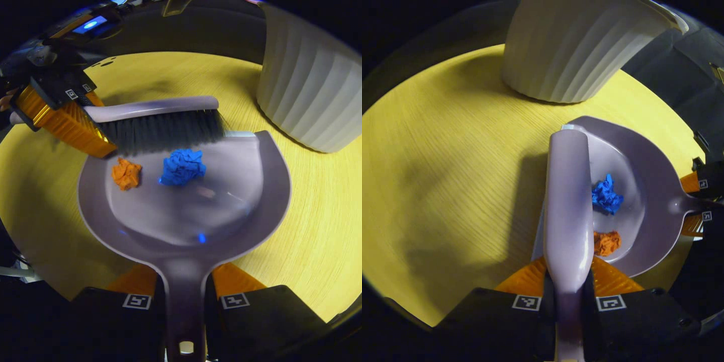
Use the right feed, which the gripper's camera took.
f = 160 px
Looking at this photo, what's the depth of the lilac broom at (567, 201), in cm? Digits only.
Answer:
11.4
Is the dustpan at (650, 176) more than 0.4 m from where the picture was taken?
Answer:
no
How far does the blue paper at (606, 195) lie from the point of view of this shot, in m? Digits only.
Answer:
0.177
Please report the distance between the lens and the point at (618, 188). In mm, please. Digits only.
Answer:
195
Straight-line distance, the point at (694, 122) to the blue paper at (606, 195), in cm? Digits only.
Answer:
91.9
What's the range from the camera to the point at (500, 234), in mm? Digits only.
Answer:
159
